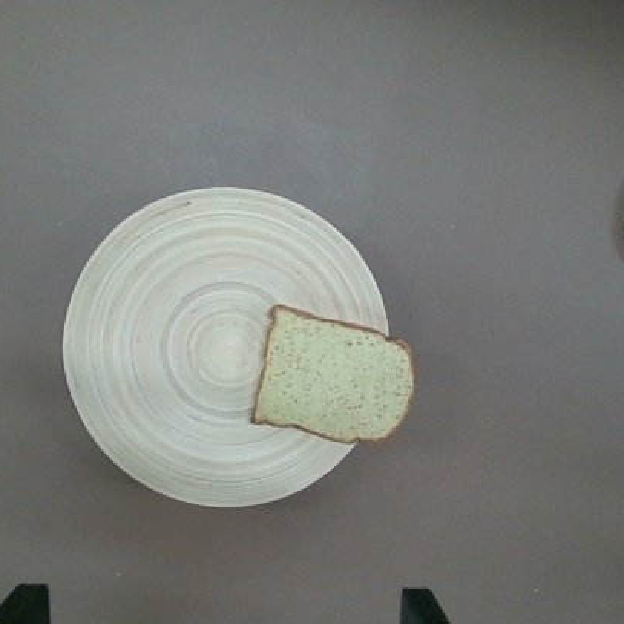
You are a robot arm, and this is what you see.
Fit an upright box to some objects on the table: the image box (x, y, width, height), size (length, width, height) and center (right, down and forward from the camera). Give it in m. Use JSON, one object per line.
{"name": "white round plate", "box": [63, 189, 325, 318], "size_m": [0.290, 0.273, 0.036], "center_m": [-0.087, 0.035, 0.559]}

